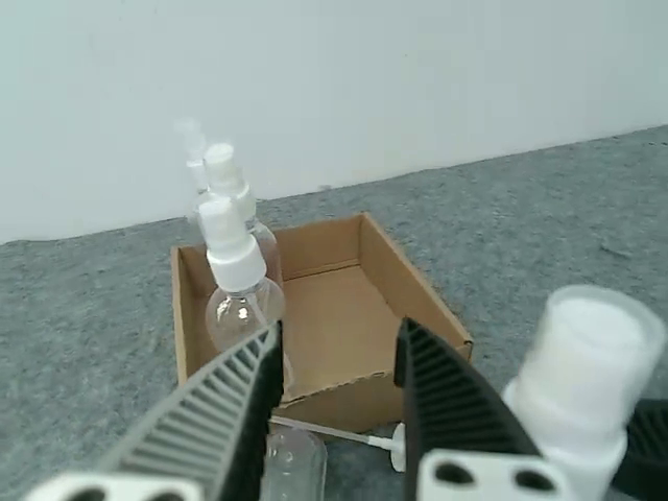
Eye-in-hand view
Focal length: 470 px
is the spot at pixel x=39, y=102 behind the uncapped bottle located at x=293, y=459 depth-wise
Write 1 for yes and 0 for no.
1
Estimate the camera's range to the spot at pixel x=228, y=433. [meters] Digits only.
0.086
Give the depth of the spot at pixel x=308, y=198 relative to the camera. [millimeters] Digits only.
510
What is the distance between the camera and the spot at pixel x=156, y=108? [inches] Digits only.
16.6
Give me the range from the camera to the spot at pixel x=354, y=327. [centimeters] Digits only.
34.5
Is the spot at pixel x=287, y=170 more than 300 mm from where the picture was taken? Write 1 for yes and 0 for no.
1
